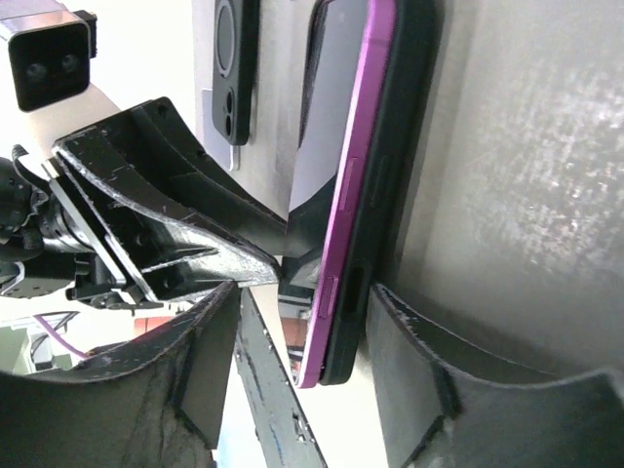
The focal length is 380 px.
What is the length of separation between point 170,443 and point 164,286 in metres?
0.152

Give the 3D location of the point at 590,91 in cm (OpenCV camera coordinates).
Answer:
(5.3, -2.8, 7.2)

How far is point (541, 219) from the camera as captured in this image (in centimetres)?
8.3

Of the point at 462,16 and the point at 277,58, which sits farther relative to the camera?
the point at 277,58

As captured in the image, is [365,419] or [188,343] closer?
[188,343]

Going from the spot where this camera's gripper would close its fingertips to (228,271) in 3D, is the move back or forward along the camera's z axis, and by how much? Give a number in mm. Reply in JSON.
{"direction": "forward", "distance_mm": 48}

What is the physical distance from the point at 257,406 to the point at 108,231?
0.221 m

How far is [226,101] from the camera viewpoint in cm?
30.0

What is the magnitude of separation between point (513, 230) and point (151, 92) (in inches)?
26.17

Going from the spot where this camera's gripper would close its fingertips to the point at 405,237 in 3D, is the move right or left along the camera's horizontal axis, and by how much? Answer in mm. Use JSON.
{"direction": "right", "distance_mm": 35}

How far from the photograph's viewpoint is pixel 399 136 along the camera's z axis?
117mm

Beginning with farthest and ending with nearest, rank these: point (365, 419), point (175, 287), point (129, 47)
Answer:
point (129, 47), point (175, 287), point (365, 419)

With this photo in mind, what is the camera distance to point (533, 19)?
0.081 m

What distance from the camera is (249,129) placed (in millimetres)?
296

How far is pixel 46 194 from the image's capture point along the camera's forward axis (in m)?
0.234

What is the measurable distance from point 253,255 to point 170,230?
49mm

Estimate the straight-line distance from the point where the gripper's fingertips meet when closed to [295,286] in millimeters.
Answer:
16

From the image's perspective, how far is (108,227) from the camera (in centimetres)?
19.4

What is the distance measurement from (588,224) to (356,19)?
0.083 meters

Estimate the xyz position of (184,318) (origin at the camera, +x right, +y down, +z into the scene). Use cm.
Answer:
(-3.5, 2.2, 10.3)

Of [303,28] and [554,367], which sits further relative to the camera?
[303,28]

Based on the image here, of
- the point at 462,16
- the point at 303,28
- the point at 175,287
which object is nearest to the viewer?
the point at 462,16

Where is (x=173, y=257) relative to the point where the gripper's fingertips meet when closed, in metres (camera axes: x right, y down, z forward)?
(-0.070, -0.009, 0.053)

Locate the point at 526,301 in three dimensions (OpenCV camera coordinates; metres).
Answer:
(0.050, 0.015, 0.088)

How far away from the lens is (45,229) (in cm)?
25.0

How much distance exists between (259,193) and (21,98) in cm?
15.6

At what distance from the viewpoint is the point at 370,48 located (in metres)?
0.105
